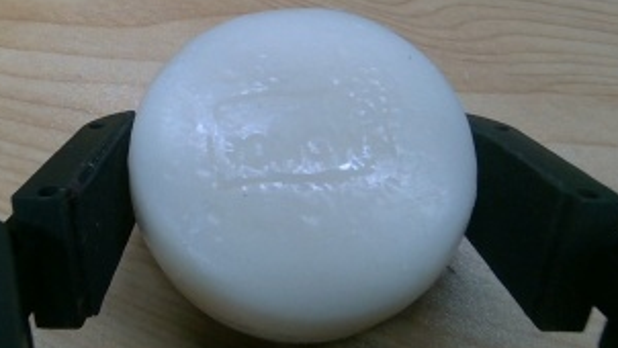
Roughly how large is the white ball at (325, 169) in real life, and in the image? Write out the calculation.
Physical size ≈ 5.9 cm
Edge pixels: (136, 207), (472, 140)
Size in the image = √((472 - 136)² + (207 - 140)²) = 343 px
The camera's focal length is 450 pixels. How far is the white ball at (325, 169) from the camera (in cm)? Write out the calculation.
Distance from the camera = focal length · physical size / size in the image = 450 · 5.9 / 343 = 7.7 cm
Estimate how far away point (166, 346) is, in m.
0.095
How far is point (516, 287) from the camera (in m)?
0.075
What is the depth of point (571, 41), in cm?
13.5
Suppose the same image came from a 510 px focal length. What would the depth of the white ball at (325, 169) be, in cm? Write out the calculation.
Distance from the camera = focal length · physical size / size in the image = 510 · 5.9 / 343 = 8.8 cm
